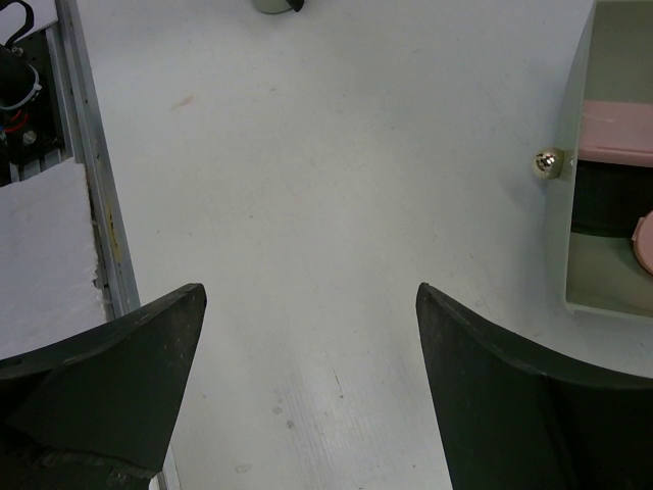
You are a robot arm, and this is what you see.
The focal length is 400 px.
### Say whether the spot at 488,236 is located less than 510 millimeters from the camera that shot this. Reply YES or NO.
YES

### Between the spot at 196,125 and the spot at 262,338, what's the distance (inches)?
9.7 inches

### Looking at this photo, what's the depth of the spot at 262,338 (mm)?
351 millimeters

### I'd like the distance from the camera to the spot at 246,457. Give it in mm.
325 millimeters

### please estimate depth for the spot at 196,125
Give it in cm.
43.7 centimeters

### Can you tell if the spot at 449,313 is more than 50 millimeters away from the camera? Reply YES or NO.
YES

